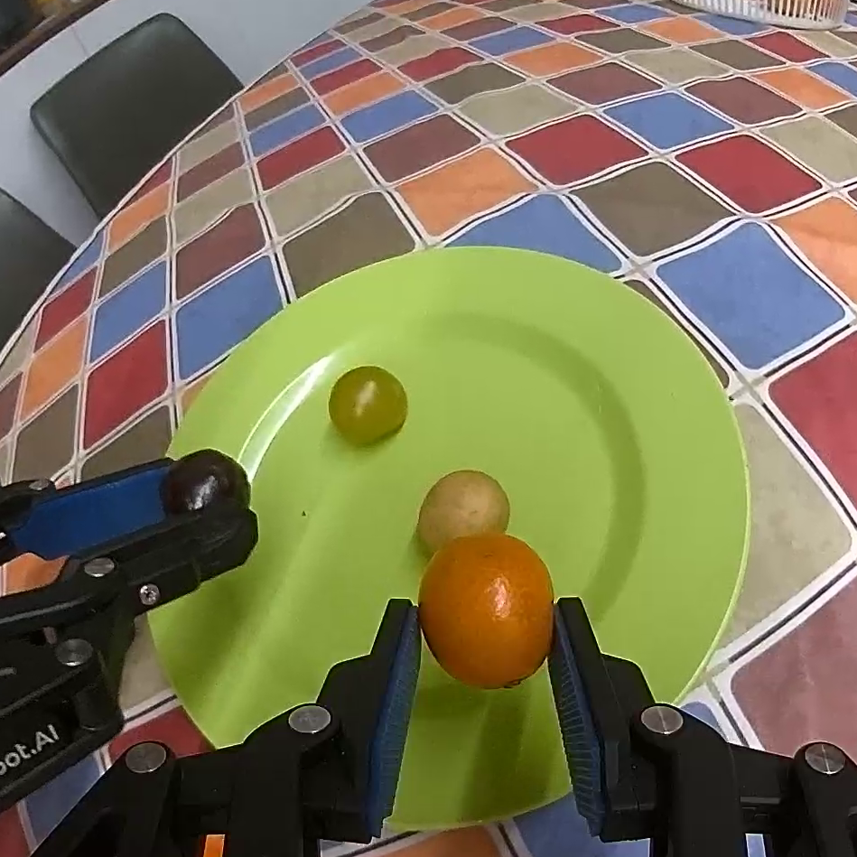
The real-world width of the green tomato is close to 30 millimetres.
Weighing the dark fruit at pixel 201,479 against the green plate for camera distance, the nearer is the dark fruit.
